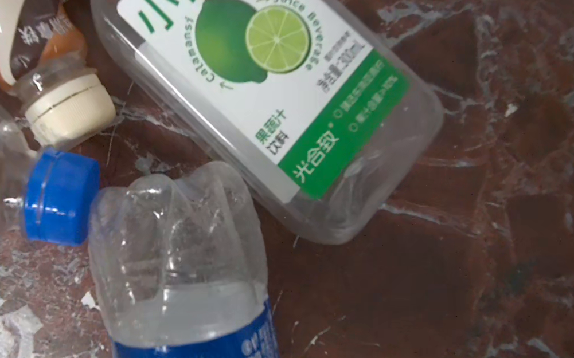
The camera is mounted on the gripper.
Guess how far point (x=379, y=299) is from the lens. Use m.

0.19 m

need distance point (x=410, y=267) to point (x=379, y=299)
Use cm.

2 cm

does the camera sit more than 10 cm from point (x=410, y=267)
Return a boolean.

true

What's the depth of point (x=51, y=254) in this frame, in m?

0.15 m

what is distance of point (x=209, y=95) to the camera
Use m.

0.13 m

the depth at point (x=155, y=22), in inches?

5 in

